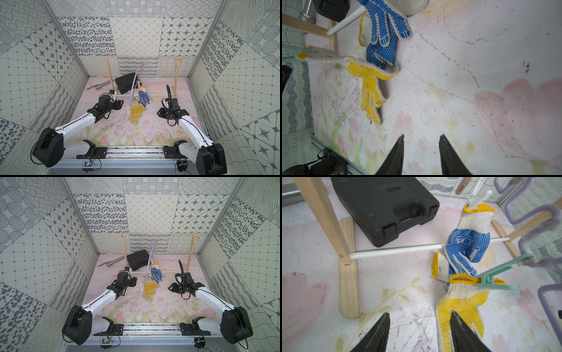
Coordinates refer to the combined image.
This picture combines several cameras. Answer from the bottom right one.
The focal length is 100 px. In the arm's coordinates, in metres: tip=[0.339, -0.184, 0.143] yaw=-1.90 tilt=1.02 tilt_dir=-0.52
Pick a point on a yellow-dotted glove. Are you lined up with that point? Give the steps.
Yellow-dotted glove: at (461, 307)
Going straight down, the gripper lands at: (402, 320)
Offset right in the image: about 0.120 m
Offset up in the image: about 0.022 m
Image right, in the arm's axes = (cos(yaw), sin(yaw)) = (cos(-1.90), sin(-1.90)) = (-0.323, -0.946)
Image up, in the arm's axes = (-sin(yaw), cos(yaw)) = (0.946, -0.323)
Move = offset right * image right + offset up * image up = 0.120 * (-0.323, -0.946) + 0.022 * (0.946, -0.323) = (-0.018, -0.121) m
Target = tip + move = (0.339, -0.184) + (-0.018, -0.121) = (0.321, -0.305) m
Distance to move = sqrt((-0.018)^2 + (-0.121)^2) = 0.122 m
Lined up (within 0.02 m)? 0.122 >= 0.02, so no
